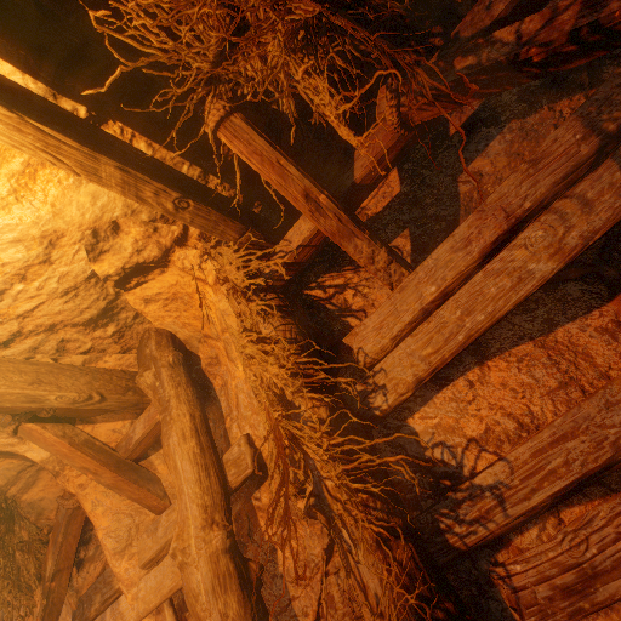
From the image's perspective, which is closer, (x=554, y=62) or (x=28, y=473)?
(x=554, y=62)

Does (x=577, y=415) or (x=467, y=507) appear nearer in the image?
(x=577, y=415)

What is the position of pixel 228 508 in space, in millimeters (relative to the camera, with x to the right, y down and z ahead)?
(-502, 1241, 2463)

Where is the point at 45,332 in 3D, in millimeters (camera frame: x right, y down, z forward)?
(-1876, 161, 2924)

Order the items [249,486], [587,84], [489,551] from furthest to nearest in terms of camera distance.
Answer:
[249,486] → [587,84] → [489,551]

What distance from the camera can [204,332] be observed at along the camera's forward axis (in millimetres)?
3165

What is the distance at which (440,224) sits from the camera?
2493 mm

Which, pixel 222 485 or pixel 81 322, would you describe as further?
pixel 81 322

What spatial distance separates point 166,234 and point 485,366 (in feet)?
7.15

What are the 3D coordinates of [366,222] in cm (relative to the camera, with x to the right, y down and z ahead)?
(41, -63, 277)

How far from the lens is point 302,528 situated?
2.39 m

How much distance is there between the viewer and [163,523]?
2.98m

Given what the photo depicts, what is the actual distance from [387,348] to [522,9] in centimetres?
176

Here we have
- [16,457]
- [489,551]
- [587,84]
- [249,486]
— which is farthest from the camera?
[16,457]

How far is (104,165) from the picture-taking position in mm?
1834

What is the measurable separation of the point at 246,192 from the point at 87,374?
178 centimetres

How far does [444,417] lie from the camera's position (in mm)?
1899

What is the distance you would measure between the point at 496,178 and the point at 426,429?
157 centimetres

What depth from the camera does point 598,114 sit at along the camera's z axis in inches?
63.8

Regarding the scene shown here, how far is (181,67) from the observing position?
1822 mm

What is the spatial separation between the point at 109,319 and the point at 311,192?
1.95 metres

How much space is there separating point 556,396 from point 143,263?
262 cm

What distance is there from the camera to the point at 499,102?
2.38 meters
